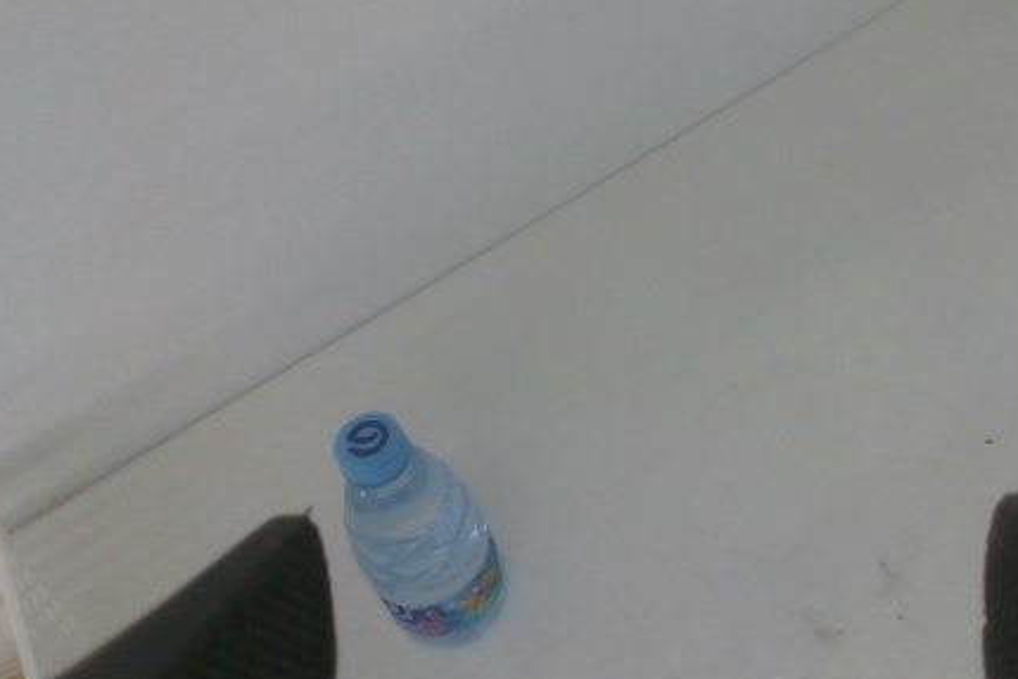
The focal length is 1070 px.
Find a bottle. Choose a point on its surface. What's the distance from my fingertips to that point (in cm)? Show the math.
Where the fingertips would meet: pixel (669, 570), depth ≈ 11.9 cm
Bottle: pixel (416, 563), depth ≈ 52.0 cm
Forward = object depth - fingertip depth = 52.0 - 11.9 = 40.1 cm
Right of the fingertips ≈ -11.0 cm
Down from the fingertips ≈ 9.3 cm
Straight-line distance = sqrt(forward^2 + right^2 + down^2) = sqrt(40.1^2 + (-11.0)^2 + 9.3^2) = 42.6 cm
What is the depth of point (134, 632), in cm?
8.9
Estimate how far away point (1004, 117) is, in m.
0.787
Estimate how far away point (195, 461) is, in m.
0.698
